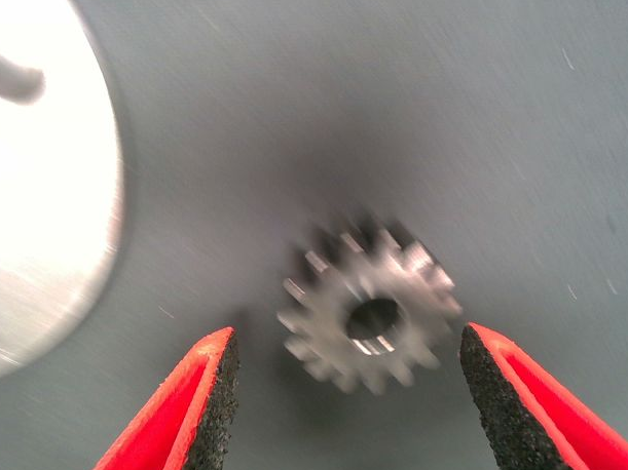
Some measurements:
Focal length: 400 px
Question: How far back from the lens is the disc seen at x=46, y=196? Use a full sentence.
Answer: Along the camera's viewing axis, the disc seen at x=46, y=196 is 0.094 m out.

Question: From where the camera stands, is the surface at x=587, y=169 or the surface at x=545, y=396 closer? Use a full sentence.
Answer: For the surface at x=587, y=169 versus the surface at x=545, y=396, closer to the camera is the surface at x=545, y=396.

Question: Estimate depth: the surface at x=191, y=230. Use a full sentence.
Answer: The camera sees the surface at x=191, y=230 at a depth of 0.106 m.

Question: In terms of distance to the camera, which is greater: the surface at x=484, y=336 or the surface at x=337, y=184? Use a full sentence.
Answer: In terms of distance to the camera, between the surface at x=484, y=336 and the surface at x=337, y=184 the larger belongs to the surface at x=337, y=184.

